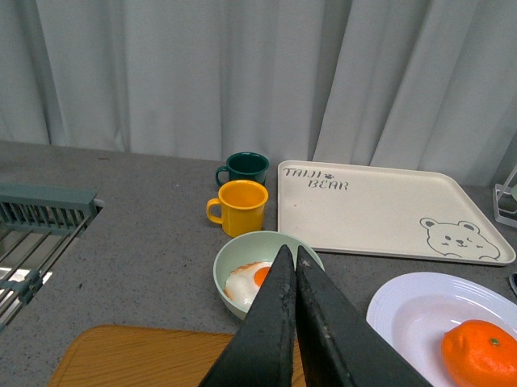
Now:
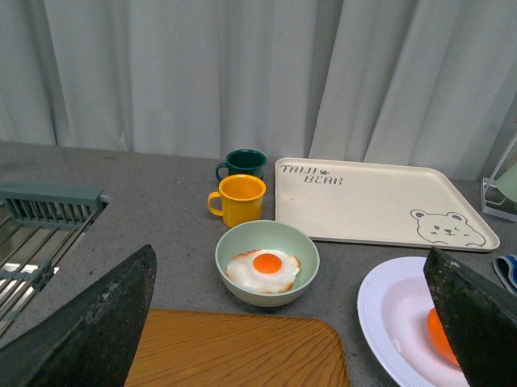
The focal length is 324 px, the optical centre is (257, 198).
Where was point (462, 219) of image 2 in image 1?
[474, 229]
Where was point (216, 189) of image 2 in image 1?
[216, 195]
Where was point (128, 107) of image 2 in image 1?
[125, 106]
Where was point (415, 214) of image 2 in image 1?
[425, 222]
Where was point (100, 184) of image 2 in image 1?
[94, 187]
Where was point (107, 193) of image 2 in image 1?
[100, 197]
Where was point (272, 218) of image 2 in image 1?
[274, 227]
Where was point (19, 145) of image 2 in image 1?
[12, 144]
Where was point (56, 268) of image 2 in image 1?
[46, 277]
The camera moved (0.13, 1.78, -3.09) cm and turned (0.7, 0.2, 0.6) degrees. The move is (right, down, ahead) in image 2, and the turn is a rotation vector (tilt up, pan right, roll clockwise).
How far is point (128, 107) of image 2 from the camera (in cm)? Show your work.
In image 1: (125, 106)
Lens distortion: small
Corrected for the turn = (125, 106) rotated by (-0.7, -0.2, -0.6) degrees = (123, 112)
Disparity in x = 123 - 128 = -5 px, too small to triangulate
Estimated depth ≈ 72.0 cm
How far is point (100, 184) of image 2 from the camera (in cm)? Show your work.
In image 1: (94, 187)
Lens distortion: small
Corrected for the turn = (94, 187) rotated by (-0.7, -0.2, -0.6) degrees = (93, 193)
Disparity in y = 193 - 184 = 9 px, too small to triangulate
Estimated depth ≈ 65.2 cm
